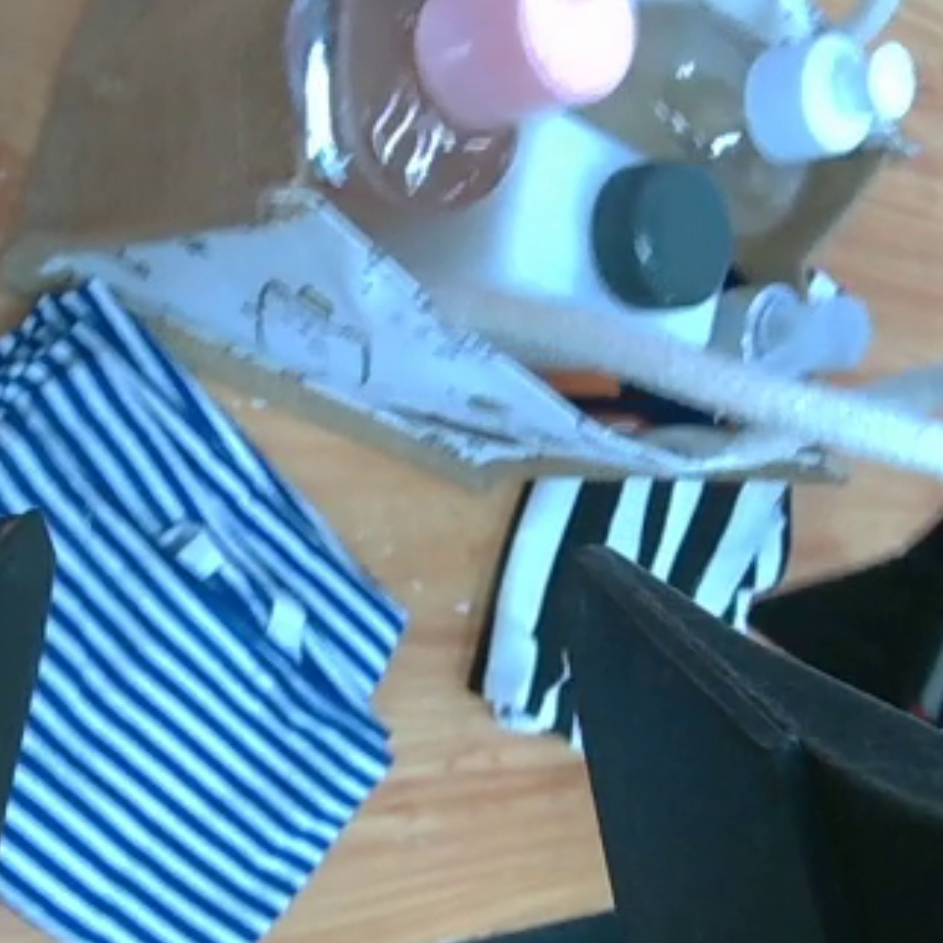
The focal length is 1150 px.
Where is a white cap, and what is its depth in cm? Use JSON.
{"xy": [829, 83], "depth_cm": 29.1}
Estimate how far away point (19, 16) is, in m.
0.360
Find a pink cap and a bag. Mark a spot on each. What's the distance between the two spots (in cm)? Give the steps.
Pink cap: pixel (521, 33), depth: about 20.8 cm
Bag: pixel (189, 77), depth: about 27.0 cm
Difference across the image: about 6.7 cm
Depth difference = 27.0 - 20.8 = 6.2 cm
Straight-line distance = sqrt(difference across the image^2 + depth difference^2) = sqrt(6.7^2 + 6.2^2) = 9.1 cm
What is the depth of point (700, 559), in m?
0.513
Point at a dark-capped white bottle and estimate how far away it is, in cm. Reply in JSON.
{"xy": [659, 230], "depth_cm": 26.0}
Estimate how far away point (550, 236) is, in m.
0.262
